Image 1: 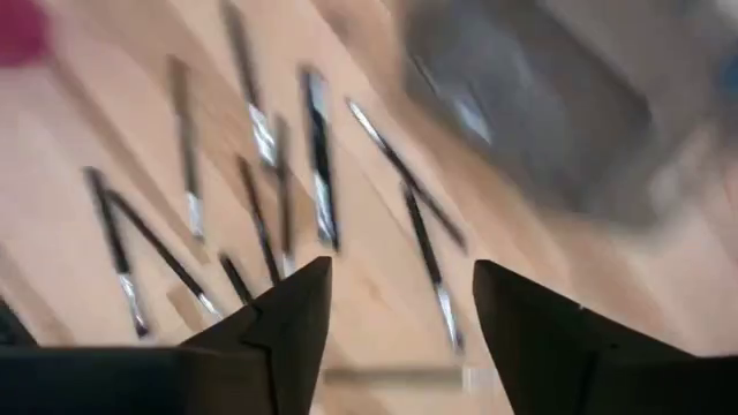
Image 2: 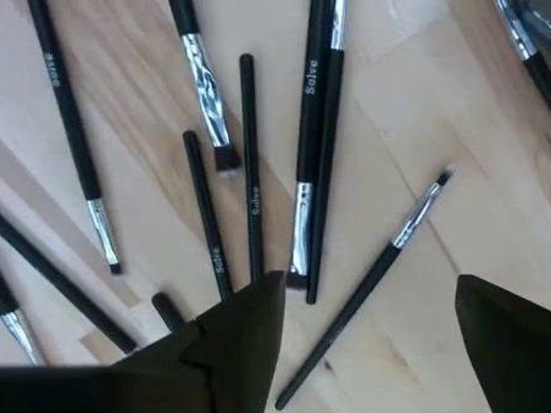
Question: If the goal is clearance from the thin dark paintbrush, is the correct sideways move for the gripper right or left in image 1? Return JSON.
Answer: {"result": "right"}

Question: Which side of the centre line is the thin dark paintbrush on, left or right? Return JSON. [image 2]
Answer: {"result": "right"}

